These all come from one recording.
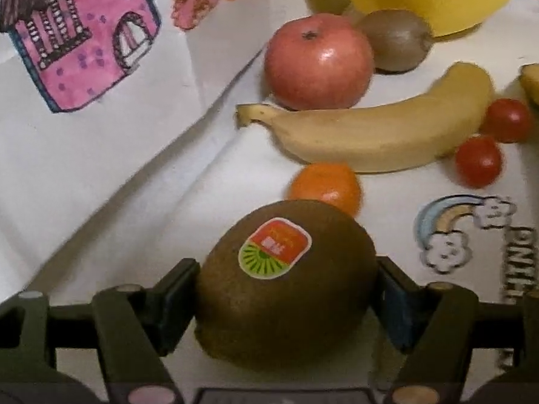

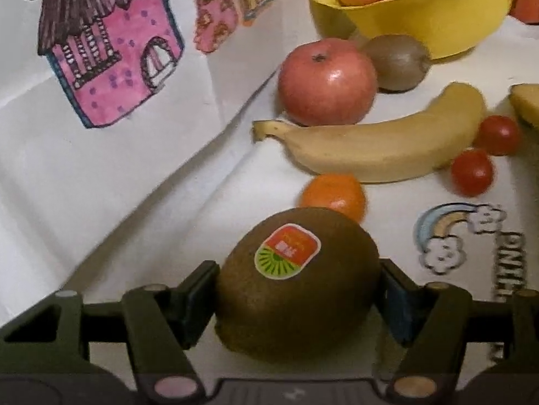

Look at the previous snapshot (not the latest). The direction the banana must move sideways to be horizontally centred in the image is left.
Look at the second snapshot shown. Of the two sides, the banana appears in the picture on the right.
